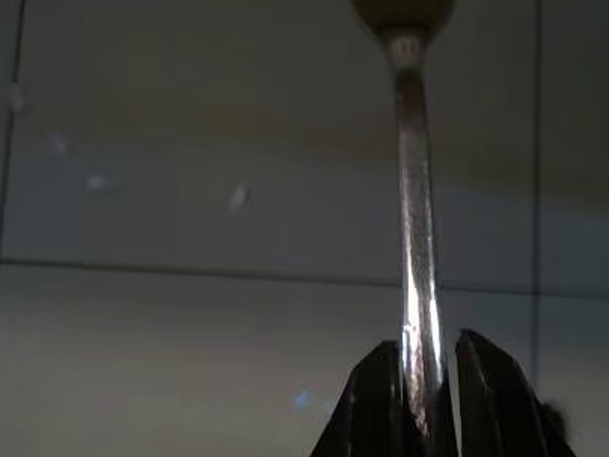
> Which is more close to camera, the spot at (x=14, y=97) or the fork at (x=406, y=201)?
the fork at (x=406, y=201)
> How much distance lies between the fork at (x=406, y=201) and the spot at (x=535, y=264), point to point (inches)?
25.2 in
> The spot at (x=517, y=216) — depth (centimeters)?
70.7 cm
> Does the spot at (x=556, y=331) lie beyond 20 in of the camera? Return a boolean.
true
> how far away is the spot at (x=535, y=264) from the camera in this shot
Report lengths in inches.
27.5 in
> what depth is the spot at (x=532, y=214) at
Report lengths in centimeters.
71.3 cm
